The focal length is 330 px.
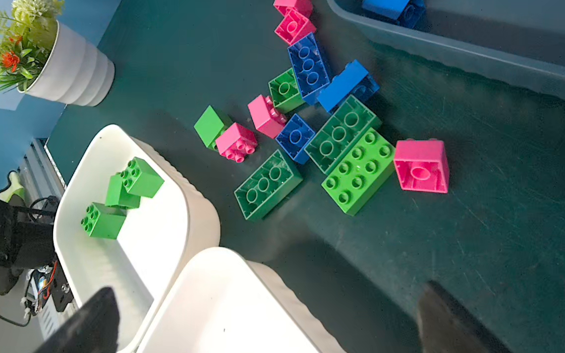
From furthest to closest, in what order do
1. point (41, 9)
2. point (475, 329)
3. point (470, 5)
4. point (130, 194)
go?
point (41, 9) → point (130, 194) → point (470, 5) → point (475, 329)

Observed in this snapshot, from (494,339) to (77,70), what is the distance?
616 mm

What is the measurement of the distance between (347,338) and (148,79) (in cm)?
44.1

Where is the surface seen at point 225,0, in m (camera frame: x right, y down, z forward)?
(-0.083, -0.240, 0.448)

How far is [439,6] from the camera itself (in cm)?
28.5

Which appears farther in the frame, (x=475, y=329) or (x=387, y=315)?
(x=387, y=315)

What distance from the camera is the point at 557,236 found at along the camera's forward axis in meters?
0.227

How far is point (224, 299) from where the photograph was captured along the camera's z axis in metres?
0.324

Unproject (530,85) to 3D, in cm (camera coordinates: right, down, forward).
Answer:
(16.4, -5.8, 22.6)

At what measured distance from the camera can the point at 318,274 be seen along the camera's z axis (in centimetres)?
30.6

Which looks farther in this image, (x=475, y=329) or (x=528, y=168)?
(x=528, y=168)

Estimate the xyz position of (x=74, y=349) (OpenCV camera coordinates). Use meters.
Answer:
(-0.047, 0.035, 0.079)

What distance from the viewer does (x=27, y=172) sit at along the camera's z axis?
2.263 feet

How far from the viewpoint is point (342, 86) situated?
289 millimetres

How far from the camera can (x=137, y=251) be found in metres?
0.441

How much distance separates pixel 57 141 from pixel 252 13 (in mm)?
510

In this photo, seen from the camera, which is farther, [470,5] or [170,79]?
[170,79]

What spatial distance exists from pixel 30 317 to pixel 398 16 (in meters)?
0.653

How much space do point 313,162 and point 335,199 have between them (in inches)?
2.10

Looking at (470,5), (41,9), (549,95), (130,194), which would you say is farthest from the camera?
(41,9)

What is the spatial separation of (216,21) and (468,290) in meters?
0.406

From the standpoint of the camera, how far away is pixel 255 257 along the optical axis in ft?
1.129

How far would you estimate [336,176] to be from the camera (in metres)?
0.290
